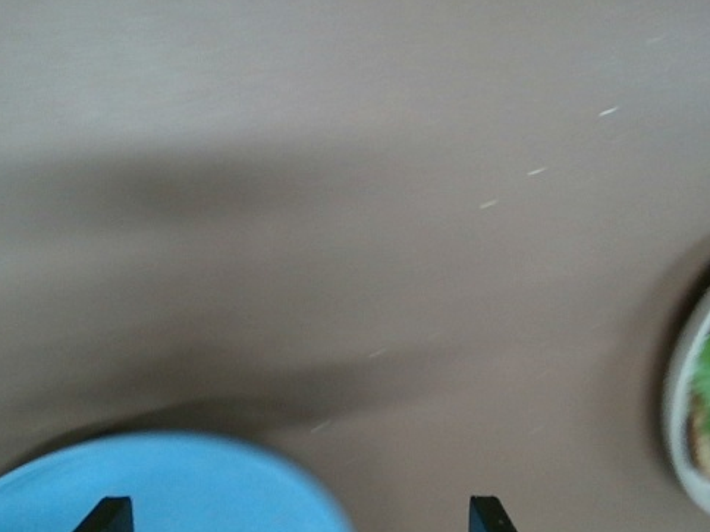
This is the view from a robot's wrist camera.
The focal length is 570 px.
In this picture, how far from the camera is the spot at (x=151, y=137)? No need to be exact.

I'd say 23 centimetres.

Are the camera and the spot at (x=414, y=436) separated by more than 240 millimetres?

yes

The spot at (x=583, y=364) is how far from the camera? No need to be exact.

32 centimetres.

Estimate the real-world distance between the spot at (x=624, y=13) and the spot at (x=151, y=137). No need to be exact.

About 23 centimetres.

